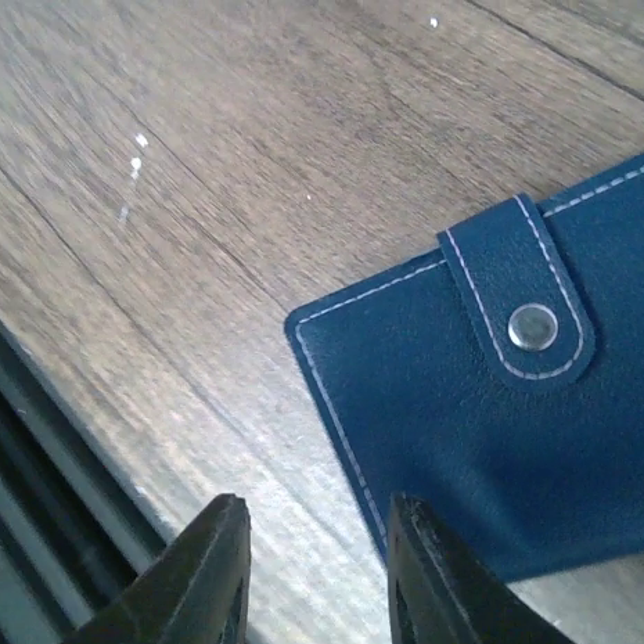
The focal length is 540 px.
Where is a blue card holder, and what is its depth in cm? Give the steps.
Position in the image: (544, 377)
Endpoints: (508, 200), (642, 550)
Apparent size = sqrt((642 - 508)^2 + (550 - 200)^2) = 375 px
Physical size ≈ 7.8 cm
Depth = focal length * physical size / apparent size = 540 * 7.8 / 375 = 11.2 cm
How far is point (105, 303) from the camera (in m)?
0.191
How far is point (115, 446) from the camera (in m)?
0.186
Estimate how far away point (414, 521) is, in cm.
8.3
